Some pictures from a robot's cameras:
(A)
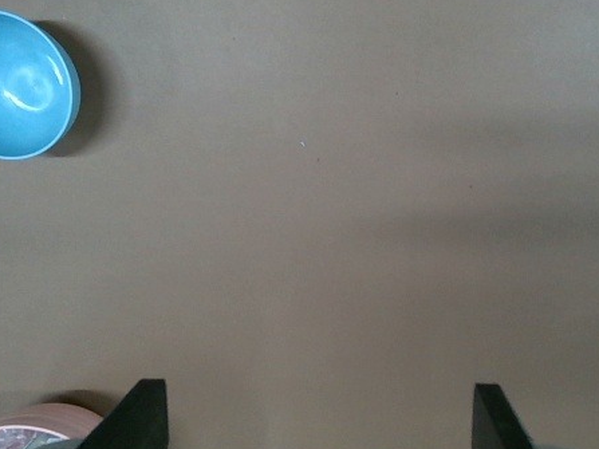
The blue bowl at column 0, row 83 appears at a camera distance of 54.3 cm.
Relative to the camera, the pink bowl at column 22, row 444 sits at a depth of 61.6 cm.
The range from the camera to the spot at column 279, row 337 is 60.8 cm.
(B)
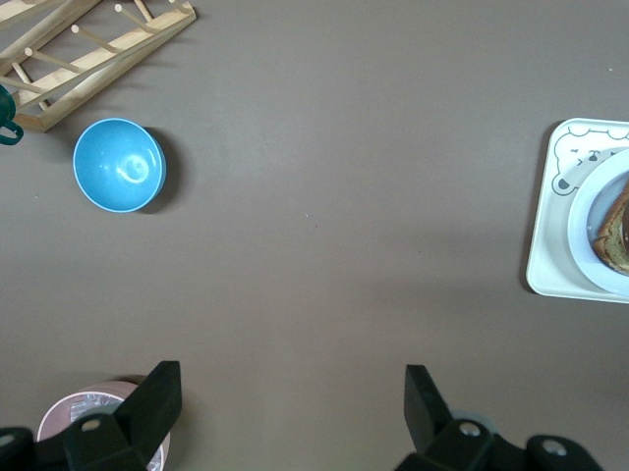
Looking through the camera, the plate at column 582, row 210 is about 55.1 cm away.
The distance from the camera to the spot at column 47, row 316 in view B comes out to 64.5 cm.
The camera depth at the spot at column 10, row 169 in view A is 58.3 cm.
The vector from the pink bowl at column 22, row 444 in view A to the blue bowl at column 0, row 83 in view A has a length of 39.2 cm.
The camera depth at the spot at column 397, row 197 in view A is 55.2 cm.
